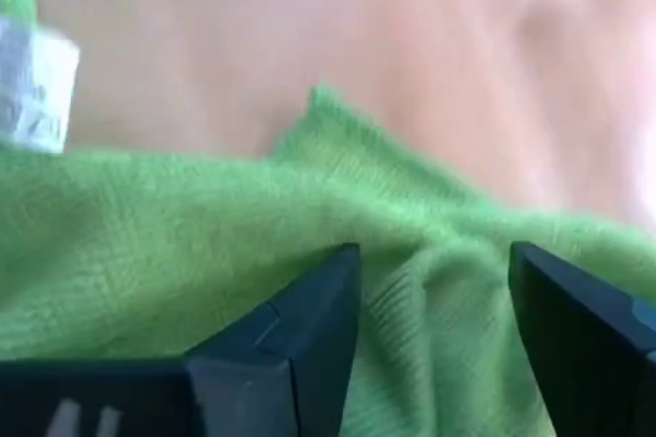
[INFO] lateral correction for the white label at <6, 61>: left
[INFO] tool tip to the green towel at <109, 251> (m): 0.071
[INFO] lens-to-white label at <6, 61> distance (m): 0.096
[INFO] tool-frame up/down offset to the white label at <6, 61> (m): up by 0.046
